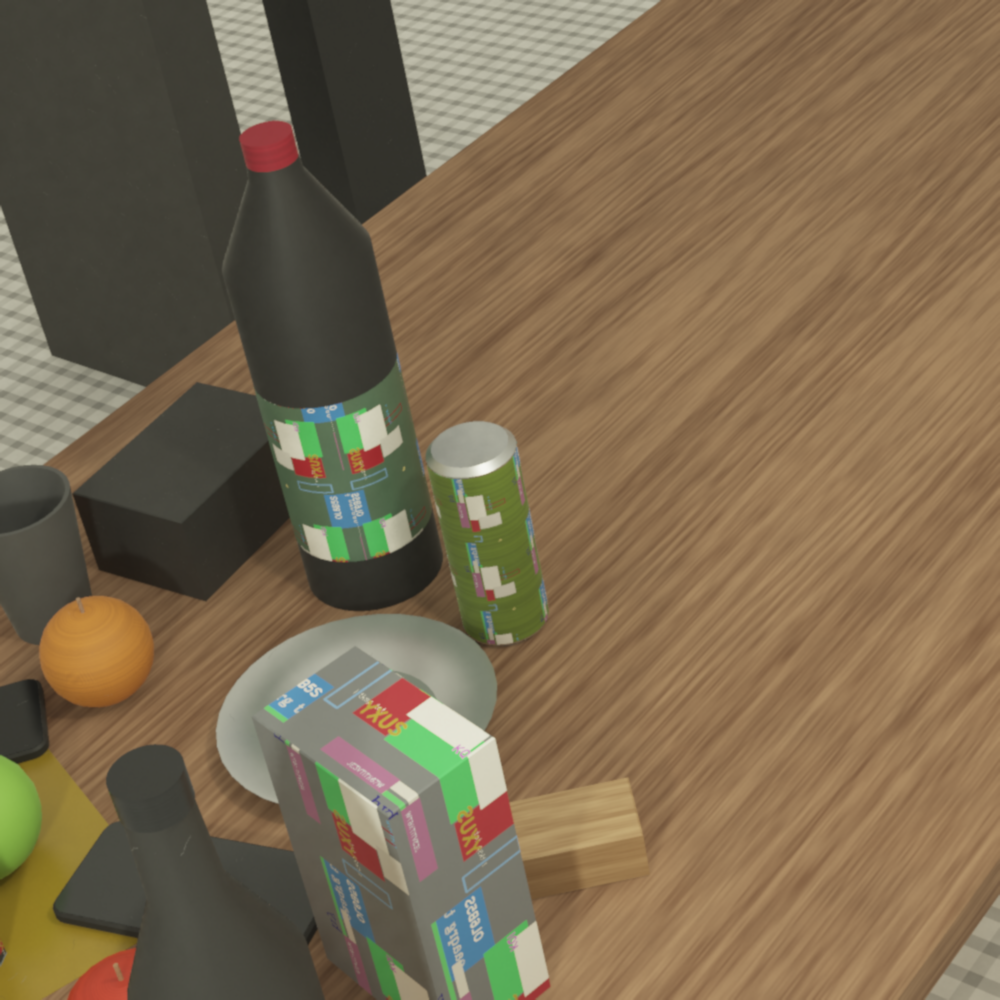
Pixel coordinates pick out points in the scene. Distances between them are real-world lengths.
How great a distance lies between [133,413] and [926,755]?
2.213ft

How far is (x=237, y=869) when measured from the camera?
117.8cm

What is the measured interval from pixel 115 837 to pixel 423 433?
15.90 inches

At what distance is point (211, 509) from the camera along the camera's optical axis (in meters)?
1.371

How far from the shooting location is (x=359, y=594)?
4.413ft

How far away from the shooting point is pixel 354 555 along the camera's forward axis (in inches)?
52.21

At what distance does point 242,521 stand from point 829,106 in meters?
0.672

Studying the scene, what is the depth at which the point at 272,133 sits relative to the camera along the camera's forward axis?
120.3 centimetres

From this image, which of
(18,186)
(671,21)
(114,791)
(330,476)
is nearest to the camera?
(114,791)

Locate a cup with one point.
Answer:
[39,549]

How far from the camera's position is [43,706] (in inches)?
51.92

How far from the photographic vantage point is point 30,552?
1.326 m

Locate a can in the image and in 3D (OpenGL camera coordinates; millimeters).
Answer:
[488,532], at (-7, -19, -1248)

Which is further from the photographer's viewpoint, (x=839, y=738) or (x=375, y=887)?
(x=839, y=738)

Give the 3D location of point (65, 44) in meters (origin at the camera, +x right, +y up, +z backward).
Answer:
(-0.528, 0.554, -2.636)

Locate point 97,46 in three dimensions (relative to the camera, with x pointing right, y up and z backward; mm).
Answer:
(-482, 543, -2598)

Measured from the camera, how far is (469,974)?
3.407 feet

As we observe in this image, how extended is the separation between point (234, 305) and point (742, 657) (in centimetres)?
35.7

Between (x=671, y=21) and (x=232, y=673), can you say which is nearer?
(x=232, y=673)
